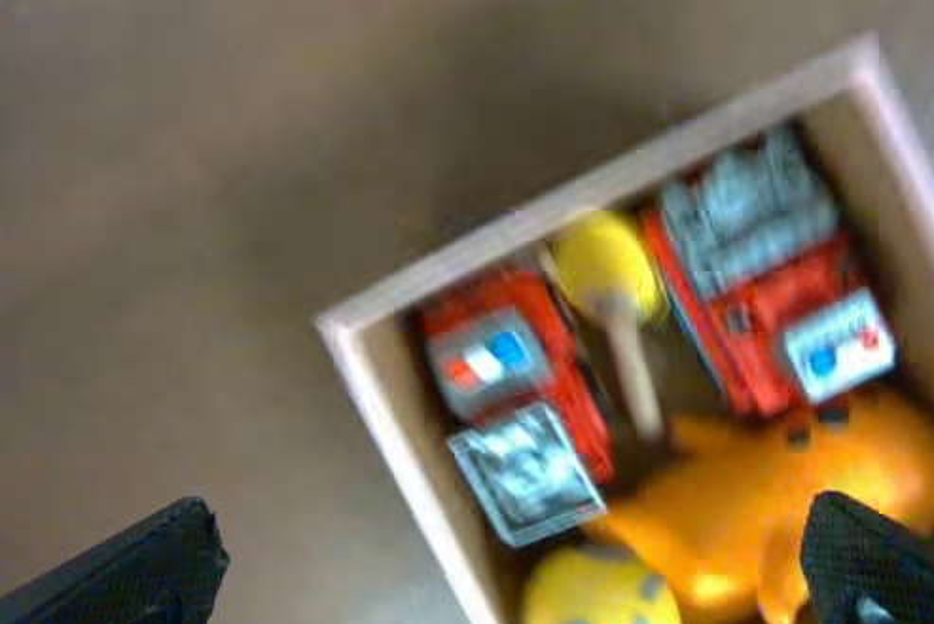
> which way to nudge the arm for the yellow ball at x=597, y=596, left or right
(A) right
(B) left
A
> Q: Based on the wrist camera image, which vertical direction must the end effector shift to point directly at the yellow ball at x=597, y=596?
(A) down
(B) up
A
> Ignoring left-right and up-down, how far ahead of the fingers along the gripper's axis is the yellow ball at x=597, y=596?
(A) 0.08 m
(B) 0.05 m
A
